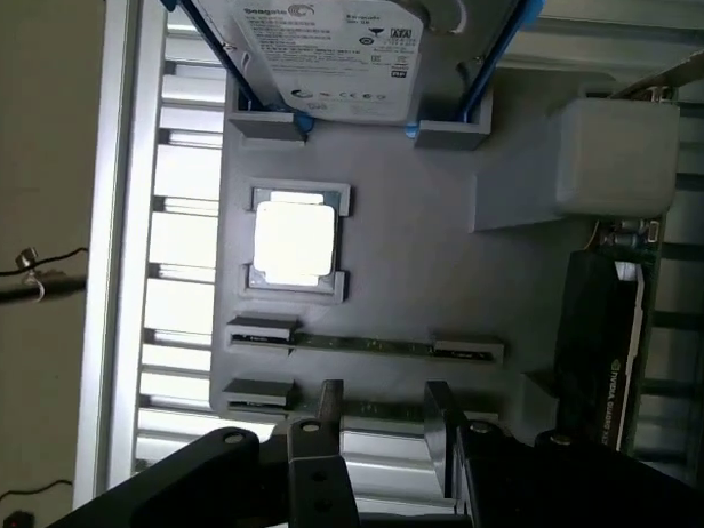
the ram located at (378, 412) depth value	25 cm
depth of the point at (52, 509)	122 cm
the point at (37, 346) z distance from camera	121 cm
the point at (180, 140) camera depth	26 cm
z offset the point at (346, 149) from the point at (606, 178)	14 cm
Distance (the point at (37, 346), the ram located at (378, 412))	130 cm
